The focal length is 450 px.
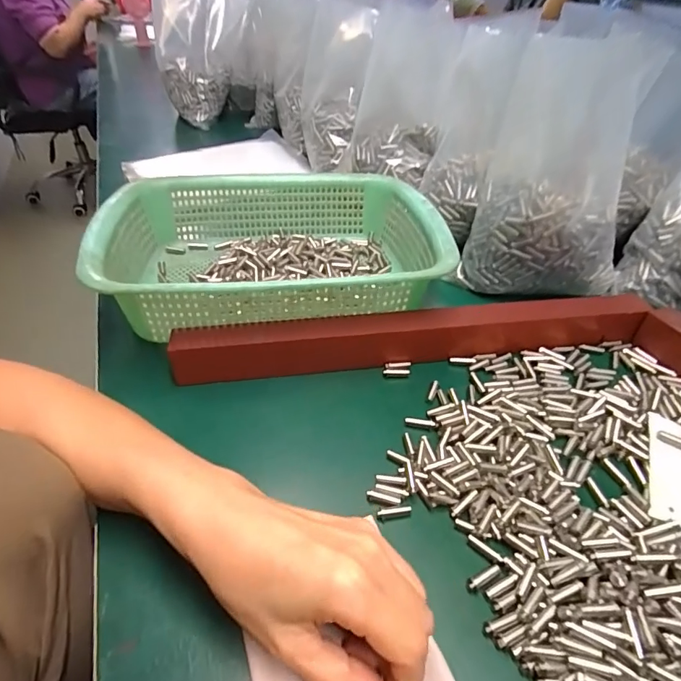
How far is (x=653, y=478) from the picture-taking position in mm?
288

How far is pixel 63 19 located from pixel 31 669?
217.6cm

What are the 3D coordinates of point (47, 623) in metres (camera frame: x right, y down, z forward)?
(-0.131, 0.126, 0.200)

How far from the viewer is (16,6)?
161.1 cm

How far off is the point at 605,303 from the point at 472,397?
0.157 meters

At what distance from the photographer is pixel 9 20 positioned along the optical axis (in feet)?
5.391

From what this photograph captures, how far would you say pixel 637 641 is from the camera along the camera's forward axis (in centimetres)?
21.0

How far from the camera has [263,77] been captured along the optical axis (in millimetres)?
773

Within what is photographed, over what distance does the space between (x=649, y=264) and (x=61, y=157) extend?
2.438 m

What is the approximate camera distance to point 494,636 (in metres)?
0.222

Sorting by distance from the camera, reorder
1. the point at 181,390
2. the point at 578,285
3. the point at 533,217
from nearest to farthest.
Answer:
1. the point at 181,390
2. the point at 533,217
3. the point at 578,285

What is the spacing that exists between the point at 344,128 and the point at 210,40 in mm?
411

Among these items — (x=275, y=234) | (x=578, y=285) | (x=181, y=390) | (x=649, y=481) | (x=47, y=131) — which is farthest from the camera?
(x=47, y=131)

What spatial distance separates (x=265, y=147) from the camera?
71.6cm

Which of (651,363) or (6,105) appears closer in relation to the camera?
(651,363)

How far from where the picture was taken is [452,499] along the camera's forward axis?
0.276 metres

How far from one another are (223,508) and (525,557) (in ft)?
0.555

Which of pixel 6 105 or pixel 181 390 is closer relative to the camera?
pixel 181 390

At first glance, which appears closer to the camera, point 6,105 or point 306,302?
point 306,302

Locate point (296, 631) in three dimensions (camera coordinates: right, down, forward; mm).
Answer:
(-19, 125, 193)

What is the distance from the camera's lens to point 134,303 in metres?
0.330

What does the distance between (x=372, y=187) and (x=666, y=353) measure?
322 millimetres

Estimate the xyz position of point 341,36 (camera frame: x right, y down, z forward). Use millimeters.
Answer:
(2, -431, 636)
